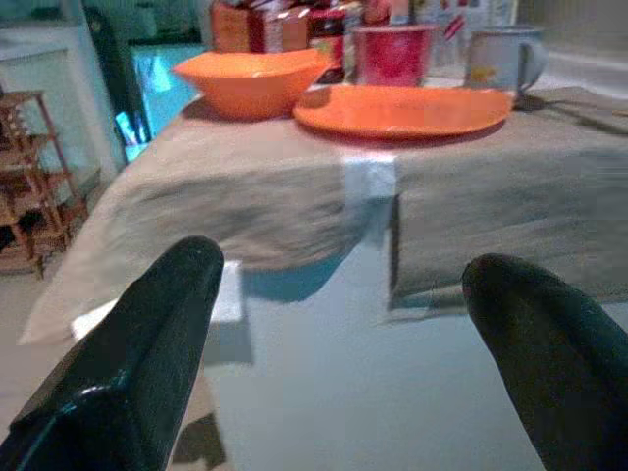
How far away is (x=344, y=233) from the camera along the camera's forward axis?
1.146 feet

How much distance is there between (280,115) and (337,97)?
85 millimetres

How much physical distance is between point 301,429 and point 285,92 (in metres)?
0.42

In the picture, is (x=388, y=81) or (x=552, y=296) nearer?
(x=552, y=296)

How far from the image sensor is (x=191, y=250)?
92 millimetres

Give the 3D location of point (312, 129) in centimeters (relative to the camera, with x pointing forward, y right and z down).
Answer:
(38.9, -0.7, -10.2)

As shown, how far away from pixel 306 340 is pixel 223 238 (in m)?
0.17

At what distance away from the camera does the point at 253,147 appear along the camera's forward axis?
1.151 feet

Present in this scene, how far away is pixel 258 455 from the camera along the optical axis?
1.804ft

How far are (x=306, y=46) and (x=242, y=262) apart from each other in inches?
17.85

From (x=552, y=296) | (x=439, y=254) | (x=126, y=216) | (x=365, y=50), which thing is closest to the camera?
(x=552, y=296)

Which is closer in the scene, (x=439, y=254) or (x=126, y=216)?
(x=126, y=216)

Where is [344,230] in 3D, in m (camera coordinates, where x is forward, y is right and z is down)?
(0.347, 0.022, -0.004)

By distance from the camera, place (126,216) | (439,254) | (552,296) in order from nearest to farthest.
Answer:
(552,296) → (126,216) → (439,254)

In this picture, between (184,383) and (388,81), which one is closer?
(184,383)

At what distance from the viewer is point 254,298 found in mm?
401

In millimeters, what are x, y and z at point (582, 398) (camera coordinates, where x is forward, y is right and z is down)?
(63, 42, 26)

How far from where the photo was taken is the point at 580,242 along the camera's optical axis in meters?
0.38

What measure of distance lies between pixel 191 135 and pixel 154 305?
34.7cm

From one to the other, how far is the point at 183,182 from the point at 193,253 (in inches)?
9.22

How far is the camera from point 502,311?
3.39 inches

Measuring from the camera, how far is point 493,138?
0.35 m

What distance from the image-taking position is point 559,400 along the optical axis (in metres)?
0.07
